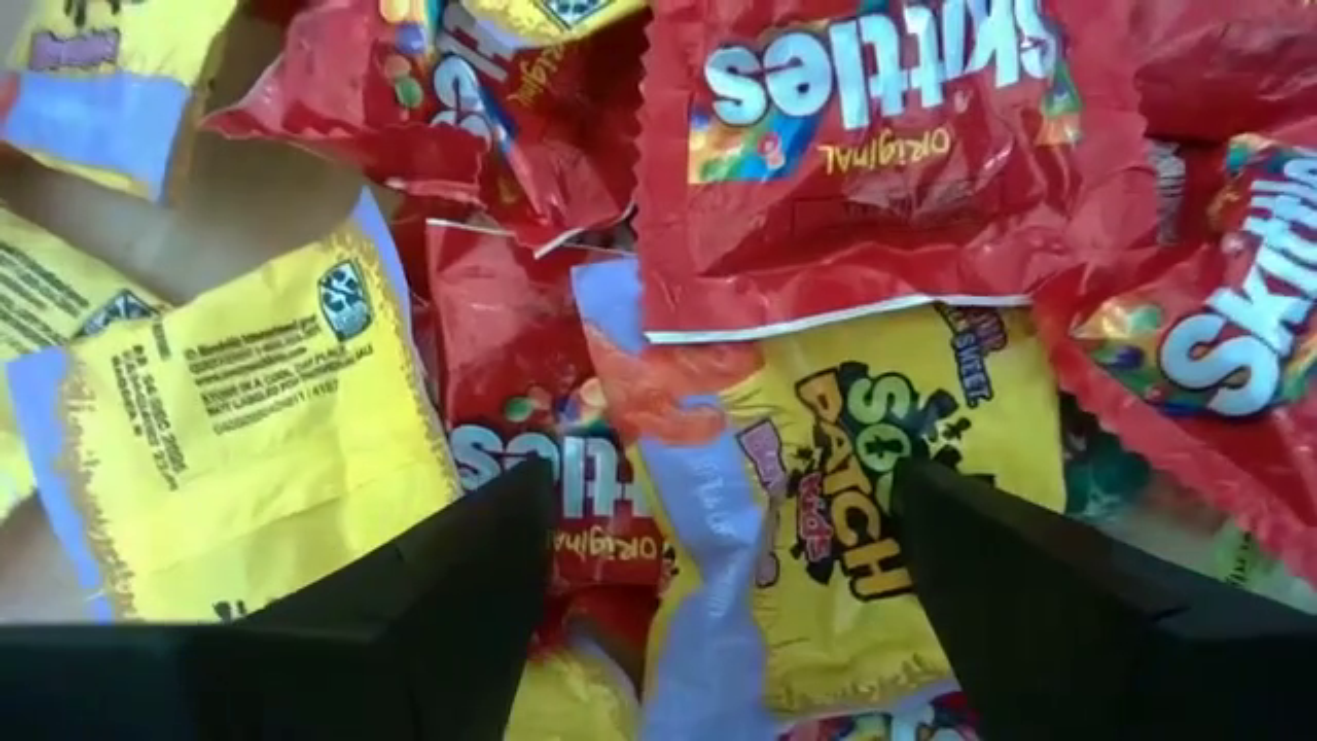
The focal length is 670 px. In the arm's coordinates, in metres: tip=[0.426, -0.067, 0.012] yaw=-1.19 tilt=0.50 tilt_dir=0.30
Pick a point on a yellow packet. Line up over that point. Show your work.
Yellow packet: at (855, 495)
Spot straight below the gripper: (726, 493)
Offset right in the picture ≈ 0.017 m
Offset up in the picture ≈ 0.000 m
Picture right, in the arm's axes = (cos(yaw), sin(yaw)) = (cos(-1.19), sin(-1.19)) = (0.372, -0.928)
Picture up, in the arm's axes = (-sin(yaw), cos(yaw)) = (0.928, 0.372)
Move = offset right × picture right + offset up × picture up = 0.017 × (0.372, -0.928) + 0.000 × (0.928, 0.372) = (0.006, -0.016) m
Target = tip + move = (0.426, -0.067) + (0.006, -0.016) = (0.432, -0.083) m
Distance to move = √(0.006² + (-0.016)²) = 0.017 m
Already lined up (within 0.02 m)? 0.017 < 0.02, so yes
